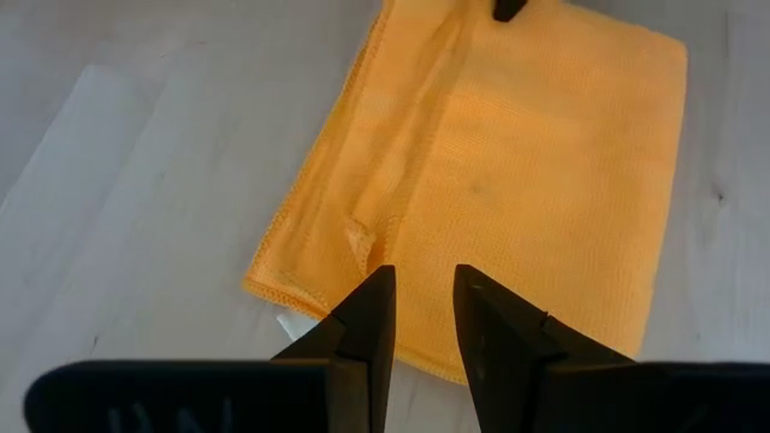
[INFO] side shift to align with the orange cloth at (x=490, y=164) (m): right: 0.040
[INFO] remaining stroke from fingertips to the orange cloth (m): 0.093
